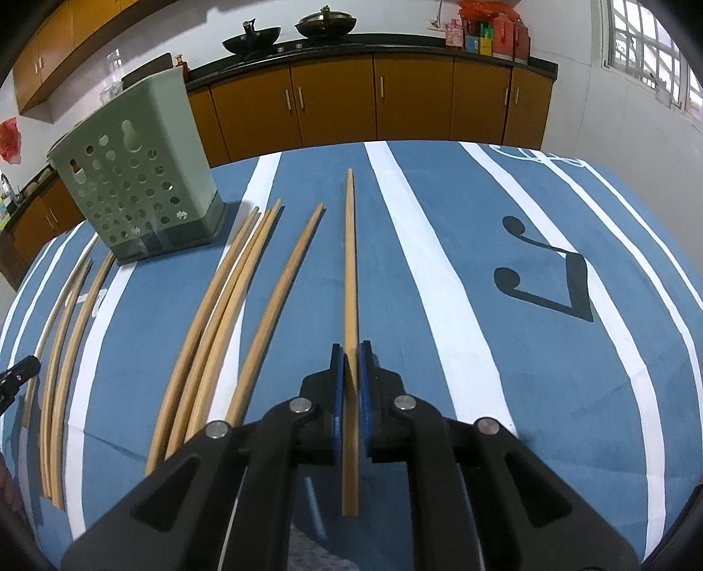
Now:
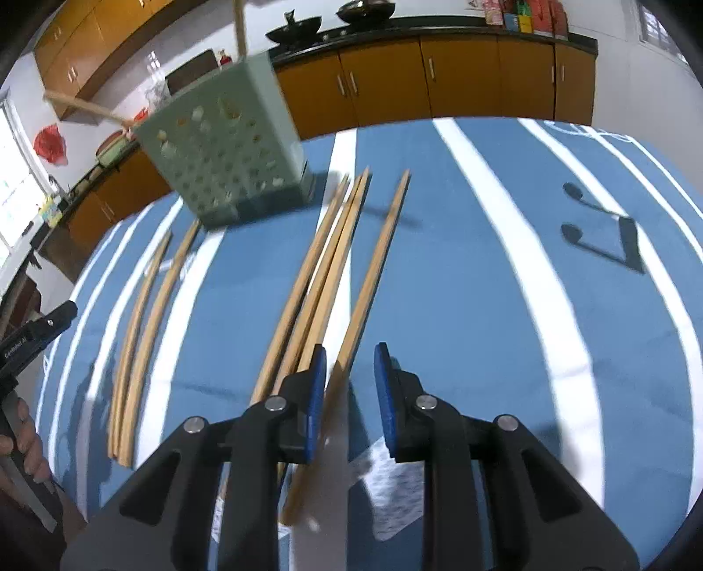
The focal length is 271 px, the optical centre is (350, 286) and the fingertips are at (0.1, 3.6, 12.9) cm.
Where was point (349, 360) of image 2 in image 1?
[238, 420]
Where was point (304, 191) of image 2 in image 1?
[210, 226]
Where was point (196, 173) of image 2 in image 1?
[105, 204]
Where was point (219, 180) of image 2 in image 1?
[126, 213]
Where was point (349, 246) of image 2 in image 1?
[244, 295]
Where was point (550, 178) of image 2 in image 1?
[488, 211]
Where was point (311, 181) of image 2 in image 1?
[220, 213]
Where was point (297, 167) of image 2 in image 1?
[200, 201]
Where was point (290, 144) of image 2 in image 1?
[196, 175]
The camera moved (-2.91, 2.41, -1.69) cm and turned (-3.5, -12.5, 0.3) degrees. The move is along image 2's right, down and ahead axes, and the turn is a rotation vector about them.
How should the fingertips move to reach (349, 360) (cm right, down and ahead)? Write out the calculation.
Match in image 1: (238, 420)
Lens distortion: too large to triangulate
Depth ≈ 13.6 cm
Right of the camera = (x - centre x) · depth / focal length = (349 - 350) · 13.6 / 271 = -0.1 cm
Down from the camera = (y - centre y) · depth / focal length = (360 - 286) · 13.6 / 271 = 3.7 cm
Offset = (right, down, depth) - fingertips = (-0.1, 3.7, 13.6) - (0.1, 3.6, 12.9) = (-0.2, 0.1, 0.7) cm
Between the fingers? maybe
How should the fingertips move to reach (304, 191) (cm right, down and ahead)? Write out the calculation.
Match in image 1: (210, 226)
Lens distortion: too large to triangulate
Depth ≈ 22.8 cm
Right of the camera ≈ -4.1 cm
Down from the camera ≈ -8.5 cm
Offset = (right, down, depth) - fingertips = (-4.1, -8.5, 22.8) - (0.1, 3.6, 12.9) = (-4.2, -12.1, 9.9) cm
Between the fingers? no
